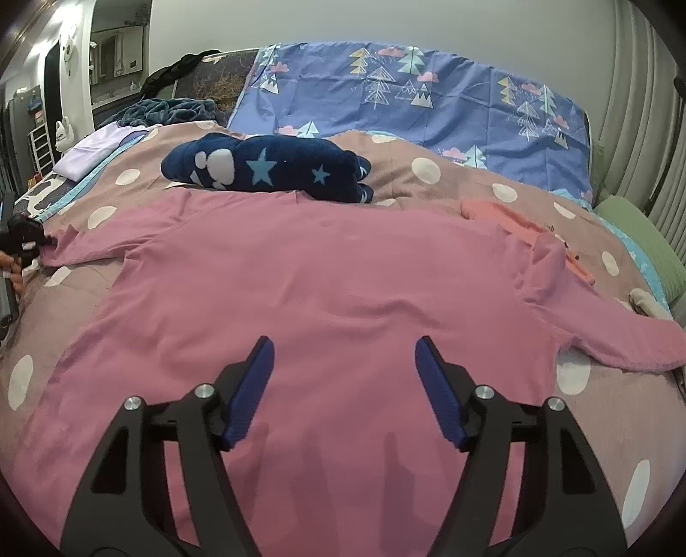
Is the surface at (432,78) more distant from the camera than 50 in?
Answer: No
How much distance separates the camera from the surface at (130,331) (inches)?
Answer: Estimated at 6.2 in.
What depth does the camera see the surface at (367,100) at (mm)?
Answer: Around 806 mm.
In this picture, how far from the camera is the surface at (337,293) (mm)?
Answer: Somewhere near 212 mm.
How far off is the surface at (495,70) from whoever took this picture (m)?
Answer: Depth: 0.681 m.
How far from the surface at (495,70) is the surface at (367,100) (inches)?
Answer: Best guess: 21.9 in.
